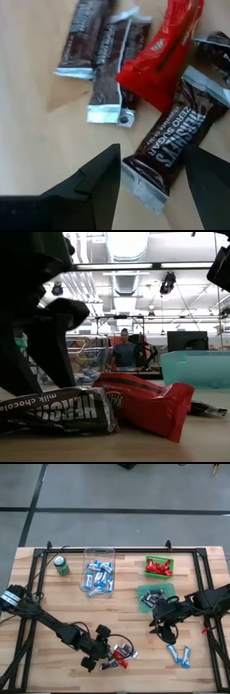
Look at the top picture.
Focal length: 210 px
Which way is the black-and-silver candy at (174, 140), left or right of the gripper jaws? Right.
